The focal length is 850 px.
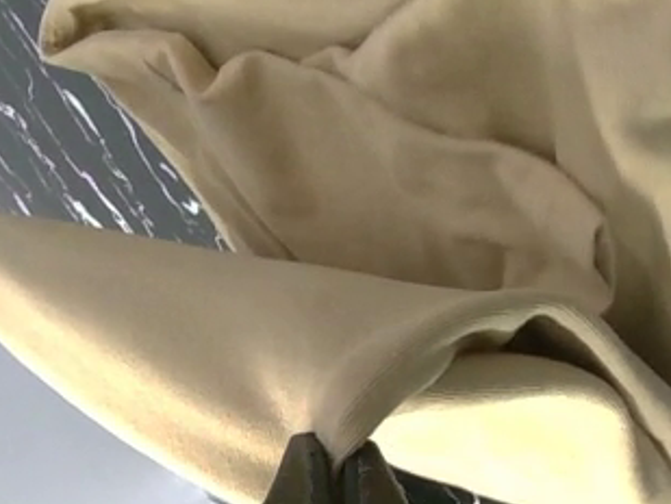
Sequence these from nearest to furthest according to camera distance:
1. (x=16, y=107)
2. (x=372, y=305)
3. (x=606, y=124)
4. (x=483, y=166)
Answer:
(x=372, y=305), (x=606, y=124), (x=483, y=166), (x=16, y=107)

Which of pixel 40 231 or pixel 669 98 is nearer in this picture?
pixel 669 98

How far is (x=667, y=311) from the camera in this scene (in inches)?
8.25

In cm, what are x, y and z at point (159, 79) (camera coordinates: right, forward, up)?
(-6.2, 30.9, 6.0)

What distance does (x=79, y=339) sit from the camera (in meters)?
0.20

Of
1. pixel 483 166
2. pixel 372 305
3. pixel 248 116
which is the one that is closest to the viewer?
pixel 372 305

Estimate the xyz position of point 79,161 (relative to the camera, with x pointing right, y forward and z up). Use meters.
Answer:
(-0.143, 0.484, 0.049)

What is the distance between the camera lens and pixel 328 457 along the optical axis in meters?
0.13

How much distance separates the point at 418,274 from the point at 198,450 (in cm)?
11.1

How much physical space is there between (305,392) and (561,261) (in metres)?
0.10

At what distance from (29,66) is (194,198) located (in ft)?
0.38

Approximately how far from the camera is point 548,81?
0.20m

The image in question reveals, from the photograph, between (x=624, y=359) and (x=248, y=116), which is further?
(x=248, y=116)

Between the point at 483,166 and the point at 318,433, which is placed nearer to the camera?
the point at 318,433

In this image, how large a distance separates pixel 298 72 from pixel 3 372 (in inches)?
25.62

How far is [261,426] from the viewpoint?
15.2 centimetres

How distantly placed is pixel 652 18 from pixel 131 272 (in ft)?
0.42

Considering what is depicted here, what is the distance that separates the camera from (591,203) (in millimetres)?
204

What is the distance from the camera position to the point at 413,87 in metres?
0.22

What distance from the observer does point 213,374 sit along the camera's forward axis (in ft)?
0.55

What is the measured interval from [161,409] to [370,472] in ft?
0.23

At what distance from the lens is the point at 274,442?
148 mm

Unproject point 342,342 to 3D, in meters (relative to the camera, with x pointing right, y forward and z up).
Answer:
(0.001, 0.151, -0.016)
